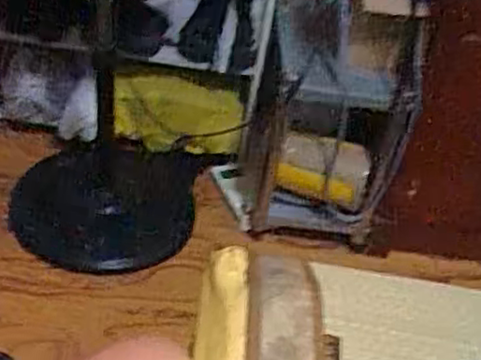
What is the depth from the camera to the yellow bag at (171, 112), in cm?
149.0
